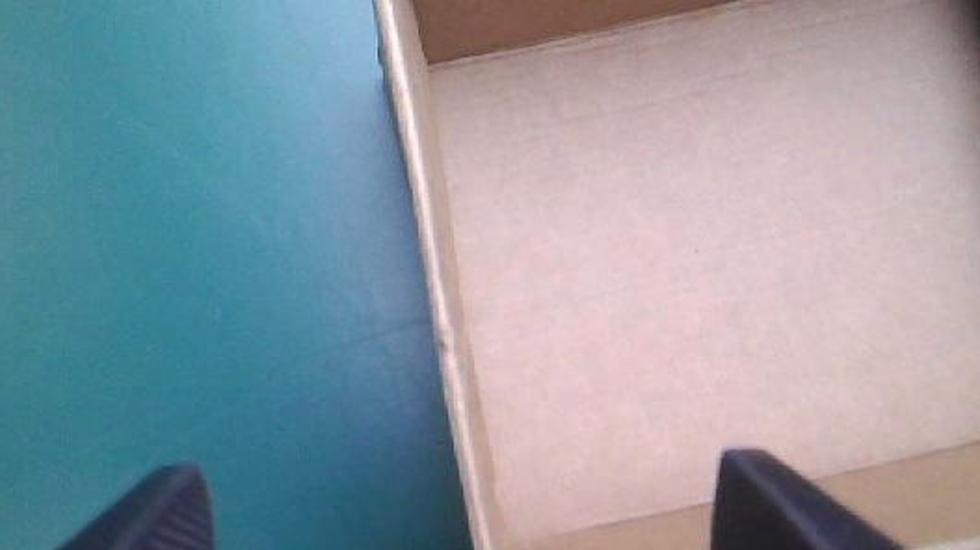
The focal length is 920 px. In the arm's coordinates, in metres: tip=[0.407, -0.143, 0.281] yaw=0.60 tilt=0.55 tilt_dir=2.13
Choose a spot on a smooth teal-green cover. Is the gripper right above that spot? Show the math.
Smooth teal-green cover: at (144, 253)
Where the gripper would land: (444, 478)
Offset right in the picture ≈ -0.107 m
Offset up in the picture ≈ 0.084 m
Picture right, in the arm's axes = (cos(yaw), sin(yaw)) = (cos(0.60), sin(0.60)) = (0.825, 0.565)
Picture up, in the arm's axes = (-sin(yaw), cos(yaw)) = (-0.565, 0.825)
Move = offset right * picture right + offset up * picture up = -0.107 * (0.825, 0.565) + 0.084 * (-0.565, 0.825) = (-0.136, 0.009) m
New position = tip + move = (0.407, -0.143) + (-0.136, 0.009) = (0.271, -0.134) m
Distance to move = sqrt((-0.136)^2 + 0.009^2) = 0.136 m
Lined up (within 0.02 m)? 0.136 >= 0.02, so no
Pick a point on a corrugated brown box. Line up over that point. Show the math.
Corrugated brown box: at (729, 160)
Where the gripper would land: (444, 478)
Offset right in the picture ≈ 0.108 m
Offset up in the picture ≈ 0.112 m
Picture right, in the arm's axes = (cos(yaw), sin(yaw)) = (cos(0.60), sin(0.60)) = (0.825, 0.565)
Picture up, in the arm's axes = (-sin(yaw), cos(yaw)) = (-0.565, 0.825)
Move = offset right * picture right + offset up * picture up = 0.108 * (0.825, 0.565) + 0.112 * (-0.565, 0.825) = (0.026, 0.153) m
New position = tip + move = (0.407, -0.143) + (0.026, 0.153) = (0.433, 0.010) m
Distance to move = sqrt(0.026^2 + 0.153^2) = 0.155 m
Already lined up (within 0.02 m)? 0.155 >= 0.02, so no
